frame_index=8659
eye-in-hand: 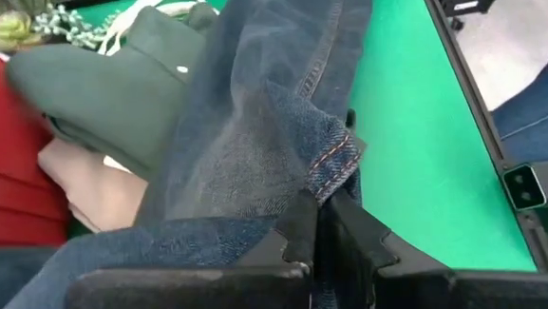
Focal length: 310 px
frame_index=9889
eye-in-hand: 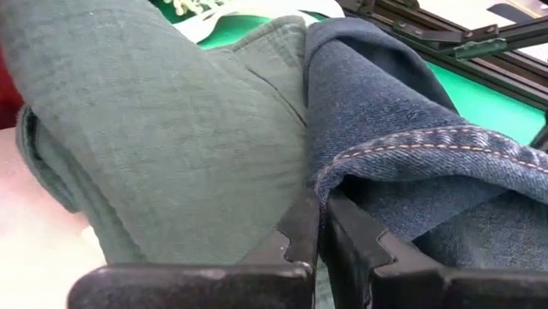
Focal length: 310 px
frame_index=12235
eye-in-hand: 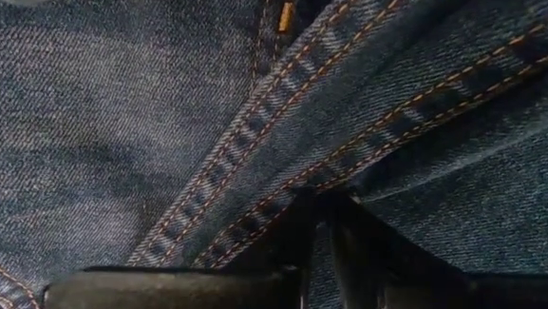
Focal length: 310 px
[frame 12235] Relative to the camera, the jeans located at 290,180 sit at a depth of 98 millimetres.
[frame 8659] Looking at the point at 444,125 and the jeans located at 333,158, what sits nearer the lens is the jeans located at 333,158.
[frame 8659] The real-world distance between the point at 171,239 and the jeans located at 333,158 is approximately 68 millimetres.
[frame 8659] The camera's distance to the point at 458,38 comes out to 1234 millimetres.
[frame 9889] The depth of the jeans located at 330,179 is 98 millimetres.
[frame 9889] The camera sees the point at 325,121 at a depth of 129 millimetres.
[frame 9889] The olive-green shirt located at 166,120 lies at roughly 127 millimetres from the camera.
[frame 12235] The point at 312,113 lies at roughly 96 millimetres from the camera.
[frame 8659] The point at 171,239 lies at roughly 118 millimetres from the camera.
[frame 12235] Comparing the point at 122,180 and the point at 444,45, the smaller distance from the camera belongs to the point at 444,45.
